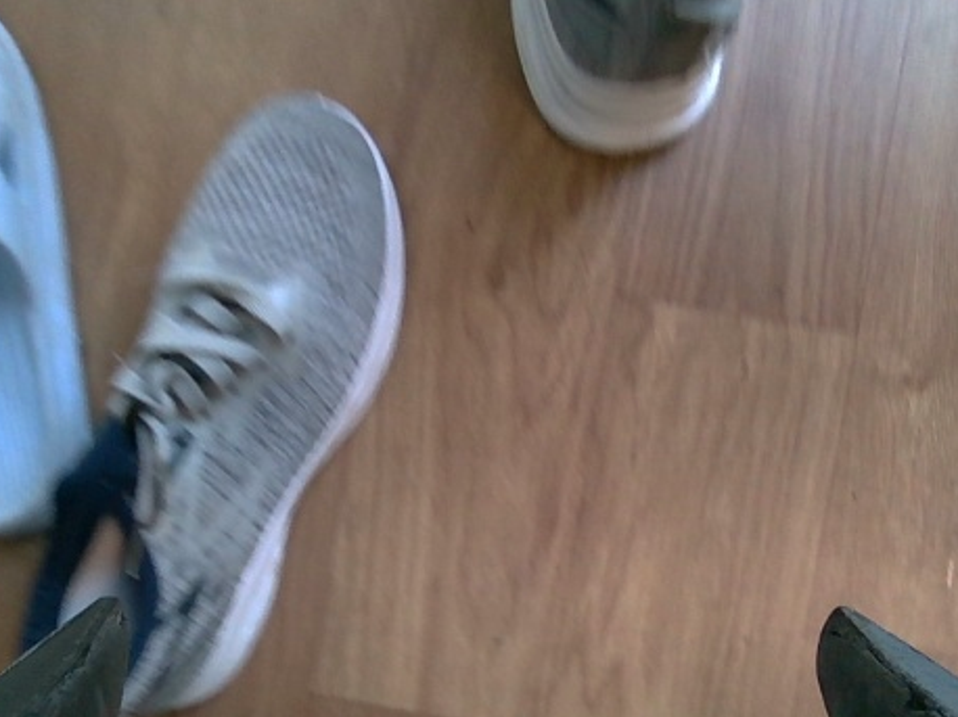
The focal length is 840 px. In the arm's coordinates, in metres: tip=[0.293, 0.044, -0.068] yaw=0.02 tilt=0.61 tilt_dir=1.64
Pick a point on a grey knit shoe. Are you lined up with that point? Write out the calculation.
Grey knit shoe: pixel (622, 13)
Where the gripper would land if it went straight down: (440, 546)
Offset right in the picture ≈ 0.057 m
Offset up in the picture ≈ 0.180 m
Picture right, in the arm's axes = (cos(yaw), sin(yaw)) = (cos(0.02), sin(0.02)) = (1.000, 0.020)
Picture up, in the arm's axes = (-sin(yaw), cos(yaw)) = (-0.020, 1.000)
Move = offset right × picture right + offset up × picture up = 0.057 × (1.000, 0.020) + 0.180 × (-0.020, 1.000) = (0.053, 0.181) m
Goal = tip + move = (0.293, 0.044) + (0.053, 0.181) = (0.346, 0.225) m
Distance to move = √(0.053² + 0.181²) = 0.189 m
Lined up (within 0.02 m)? 0.189 ≥ 0.02, so no
